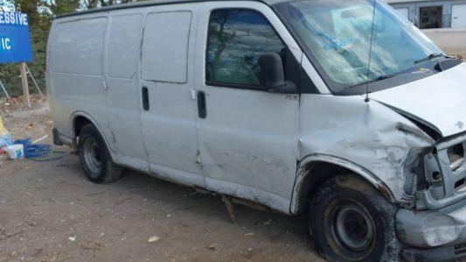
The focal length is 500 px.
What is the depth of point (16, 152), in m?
7.863
